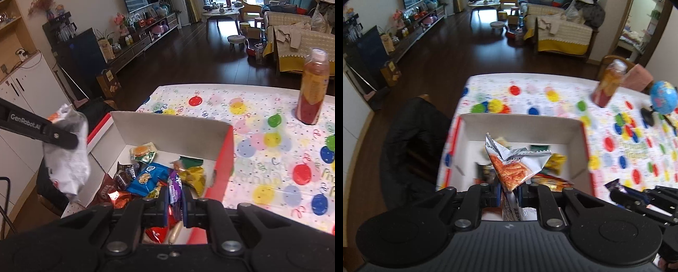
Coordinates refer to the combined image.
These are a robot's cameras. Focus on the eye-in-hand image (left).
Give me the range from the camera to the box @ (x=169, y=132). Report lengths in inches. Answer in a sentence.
Along the camera's viewing axis, the box @ (x=169, y=132) is 15.4 in out.

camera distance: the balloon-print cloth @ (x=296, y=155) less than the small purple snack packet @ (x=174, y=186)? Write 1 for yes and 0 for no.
0

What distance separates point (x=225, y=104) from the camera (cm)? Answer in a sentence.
From the viewpoint of this photo, point (x=225, y=104) is 51.4 cm away.

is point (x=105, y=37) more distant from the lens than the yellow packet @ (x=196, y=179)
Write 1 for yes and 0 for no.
1

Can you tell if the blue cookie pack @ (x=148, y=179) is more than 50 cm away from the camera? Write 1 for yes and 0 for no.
0

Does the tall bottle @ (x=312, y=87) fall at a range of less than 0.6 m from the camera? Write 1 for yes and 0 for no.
1

